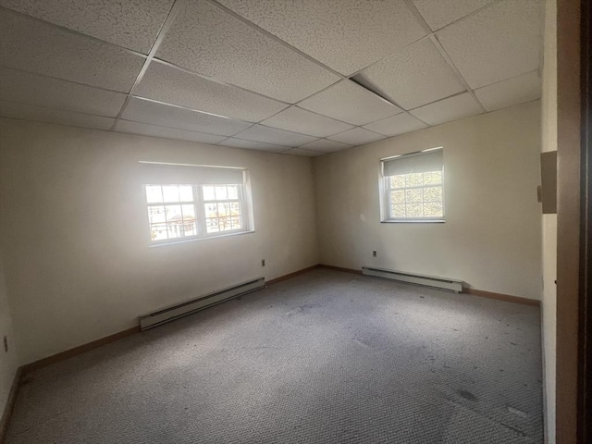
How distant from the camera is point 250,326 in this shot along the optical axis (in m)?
2.86

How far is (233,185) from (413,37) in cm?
314

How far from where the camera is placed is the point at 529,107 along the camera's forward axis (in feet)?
8.95

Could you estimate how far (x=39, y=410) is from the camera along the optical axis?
5.86 ft

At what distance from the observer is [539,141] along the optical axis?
2676 millimetres

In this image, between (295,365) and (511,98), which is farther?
(511,98)

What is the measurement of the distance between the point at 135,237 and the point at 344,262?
11.6 ft

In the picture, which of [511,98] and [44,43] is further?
[511,98]

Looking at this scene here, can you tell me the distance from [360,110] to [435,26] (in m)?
1.20

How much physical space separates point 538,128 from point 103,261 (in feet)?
16.7

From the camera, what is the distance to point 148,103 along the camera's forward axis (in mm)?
2133

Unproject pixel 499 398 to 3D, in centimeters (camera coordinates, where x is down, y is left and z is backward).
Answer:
(119, -138, -162)

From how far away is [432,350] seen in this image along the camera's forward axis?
218 centimetres

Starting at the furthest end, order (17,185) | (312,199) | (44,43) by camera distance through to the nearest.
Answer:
(312,199), (17,185), (44,43)

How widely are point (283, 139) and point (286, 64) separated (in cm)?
186

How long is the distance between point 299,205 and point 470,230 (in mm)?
2844

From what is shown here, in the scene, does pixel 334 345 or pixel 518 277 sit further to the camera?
pixel 518 277

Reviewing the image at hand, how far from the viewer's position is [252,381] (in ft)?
6.38

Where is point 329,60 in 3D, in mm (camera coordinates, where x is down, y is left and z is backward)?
(-1130, -236, -1681)

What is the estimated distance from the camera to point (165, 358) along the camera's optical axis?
2.34 m

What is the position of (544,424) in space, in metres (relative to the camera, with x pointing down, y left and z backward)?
(1.19, -1.46, -1.41)

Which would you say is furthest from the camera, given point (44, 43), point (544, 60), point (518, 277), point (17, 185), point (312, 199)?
point (312, 199)

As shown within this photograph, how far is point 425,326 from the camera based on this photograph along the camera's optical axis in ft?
8.50
